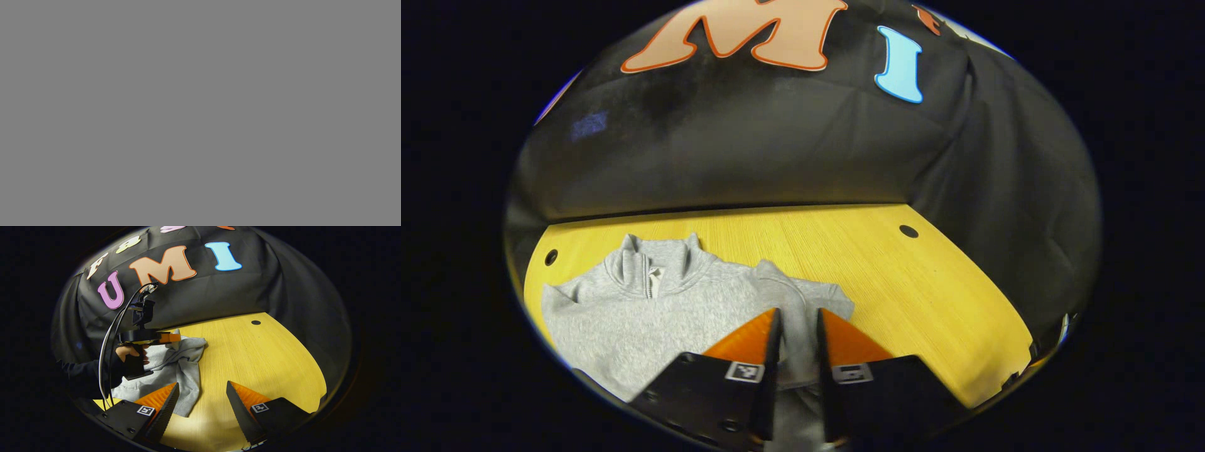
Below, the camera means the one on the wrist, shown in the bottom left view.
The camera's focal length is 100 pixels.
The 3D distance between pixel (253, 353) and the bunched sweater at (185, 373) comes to 25.5 cm.
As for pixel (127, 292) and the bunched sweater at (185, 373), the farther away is pixel (127, 292).
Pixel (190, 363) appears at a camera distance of 33.7 cm.
